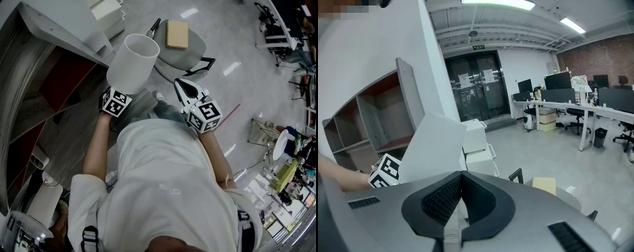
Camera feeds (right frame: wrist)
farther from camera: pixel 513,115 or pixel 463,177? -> Pixel 513,115.
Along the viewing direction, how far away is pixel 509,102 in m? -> Approx. 3.23 metres.
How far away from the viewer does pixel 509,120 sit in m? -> Approx. 3.18 metres.
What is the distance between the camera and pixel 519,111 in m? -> Approx. 3.35 metres.
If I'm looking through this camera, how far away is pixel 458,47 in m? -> Approx. 2.19 metres.
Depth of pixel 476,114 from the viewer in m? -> Approx. 3.17 metres.
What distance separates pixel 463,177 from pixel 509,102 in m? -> Approx. 3.48 metres.
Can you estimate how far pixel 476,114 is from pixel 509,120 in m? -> Approx. 1.15 metres.
